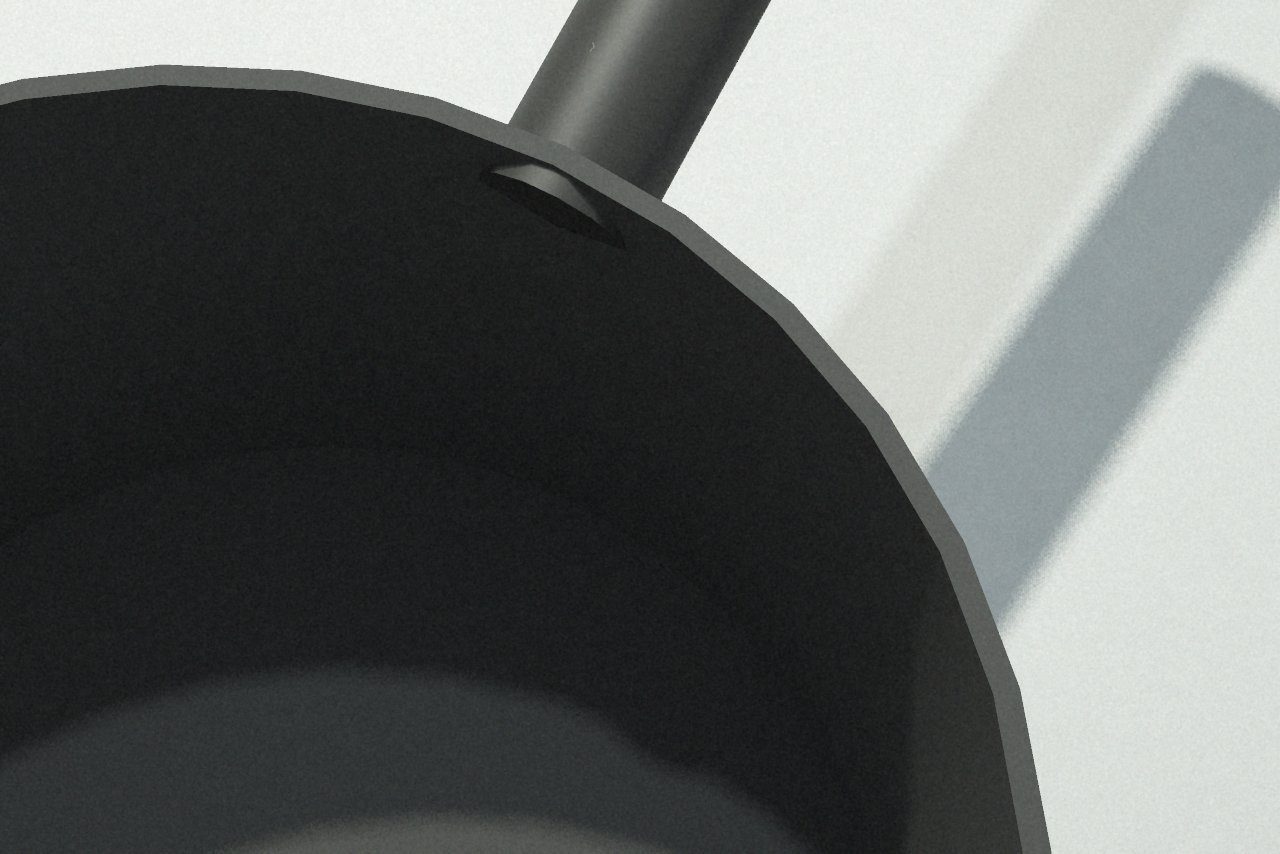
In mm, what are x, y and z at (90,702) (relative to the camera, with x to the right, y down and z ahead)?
(-92, 46, 327)

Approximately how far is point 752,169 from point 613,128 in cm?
13.2

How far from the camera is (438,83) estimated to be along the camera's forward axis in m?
0.377

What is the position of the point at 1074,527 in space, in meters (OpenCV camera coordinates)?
(0.075, 0.017, 0.340)

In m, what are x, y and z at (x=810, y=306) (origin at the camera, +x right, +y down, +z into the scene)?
(0.031, -0.022, 0.357)

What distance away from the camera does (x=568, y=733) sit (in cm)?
32.3

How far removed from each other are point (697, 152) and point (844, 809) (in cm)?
12.7

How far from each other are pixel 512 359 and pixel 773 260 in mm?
82

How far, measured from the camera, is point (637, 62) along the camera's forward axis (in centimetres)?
24.0

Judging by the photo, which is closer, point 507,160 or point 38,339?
point 507,160

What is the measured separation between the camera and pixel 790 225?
1.194 feet

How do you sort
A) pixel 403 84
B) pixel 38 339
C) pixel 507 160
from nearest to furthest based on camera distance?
pixel 507 160
pixel 38 339
pixel 403 84

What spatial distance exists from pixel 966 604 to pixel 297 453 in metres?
0.161

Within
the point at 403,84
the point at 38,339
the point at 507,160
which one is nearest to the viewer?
the point at 507,160

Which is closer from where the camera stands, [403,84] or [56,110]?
[56,110]

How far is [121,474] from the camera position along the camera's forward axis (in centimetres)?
33.9

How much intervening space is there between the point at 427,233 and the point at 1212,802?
160 millimetres

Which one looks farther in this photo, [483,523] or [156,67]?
[483,523]

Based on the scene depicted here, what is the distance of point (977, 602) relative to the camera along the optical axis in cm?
21.5

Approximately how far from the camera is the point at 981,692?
0.707 ft

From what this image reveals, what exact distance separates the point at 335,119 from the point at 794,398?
0.221ft

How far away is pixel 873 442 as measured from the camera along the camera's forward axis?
0.733 ft

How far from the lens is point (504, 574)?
334mm
